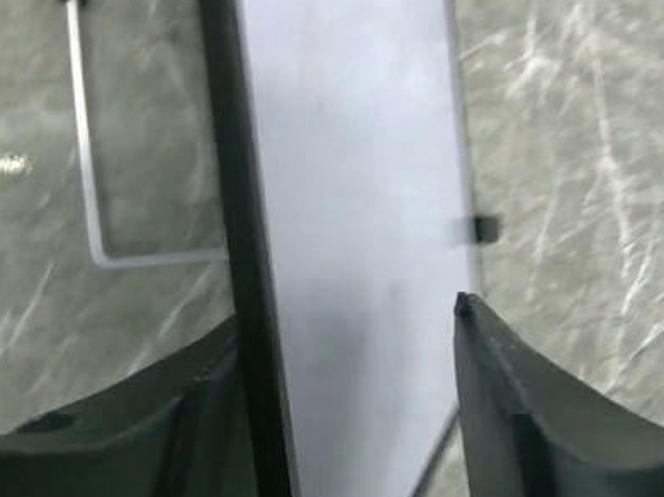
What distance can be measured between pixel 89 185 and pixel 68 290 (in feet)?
0.13

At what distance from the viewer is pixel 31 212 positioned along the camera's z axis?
249 mm

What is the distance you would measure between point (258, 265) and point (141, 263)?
167mm

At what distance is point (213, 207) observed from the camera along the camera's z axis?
0.906 feet

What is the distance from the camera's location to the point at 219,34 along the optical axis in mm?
105

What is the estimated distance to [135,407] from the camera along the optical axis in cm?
8.6

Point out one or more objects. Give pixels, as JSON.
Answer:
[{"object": "thin wire stand leg", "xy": [84, 122]}]

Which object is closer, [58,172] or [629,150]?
[58,172]

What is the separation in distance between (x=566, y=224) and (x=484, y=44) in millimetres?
109

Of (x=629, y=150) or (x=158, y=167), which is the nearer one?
(x=158, y=167)

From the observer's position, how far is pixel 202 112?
0.892ft

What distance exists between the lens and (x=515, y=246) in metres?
0.34

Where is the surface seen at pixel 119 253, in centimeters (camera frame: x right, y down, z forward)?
(-8.0, 0.2, 26.3)

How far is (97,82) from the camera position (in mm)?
255

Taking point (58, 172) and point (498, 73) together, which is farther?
point (498, 73)

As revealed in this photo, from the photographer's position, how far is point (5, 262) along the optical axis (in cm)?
24.7

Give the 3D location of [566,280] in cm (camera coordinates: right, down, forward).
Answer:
(13.1, 1.8, 36.1)

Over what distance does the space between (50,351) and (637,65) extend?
341mm
